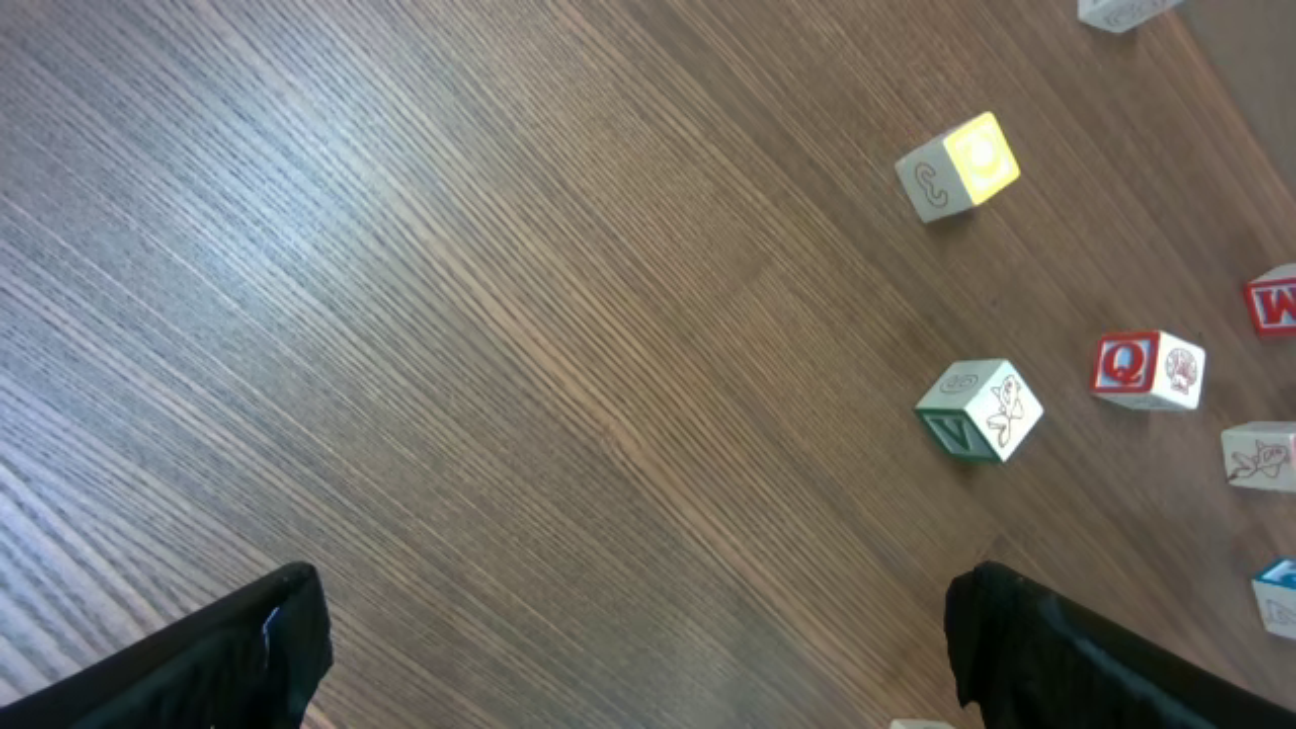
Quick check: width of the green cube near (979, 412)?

Around 4.3 cm, I'd say.

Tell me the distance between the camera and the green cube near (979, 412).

25.7 cm, roughly.

